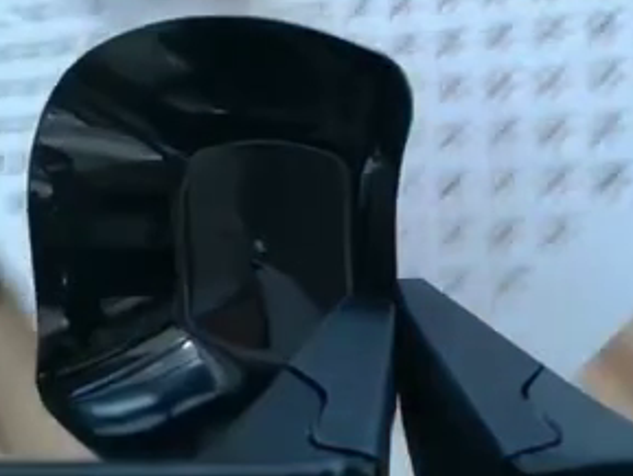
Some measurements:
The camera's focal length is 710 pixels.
The distance from the camera to the surface at (533, 253) is 15.0cm.
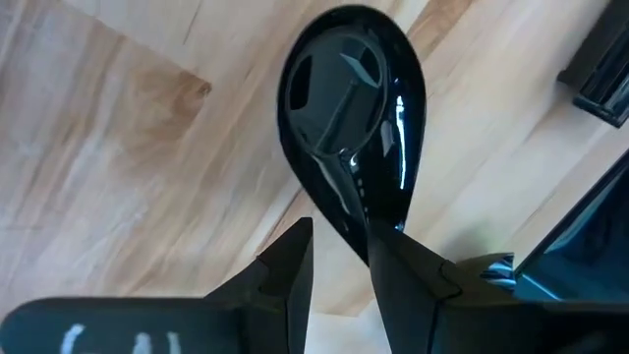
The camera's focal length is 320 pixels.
The distance from the camera to the glossy black teardrop plate near (351, 128) is 9.7cm.
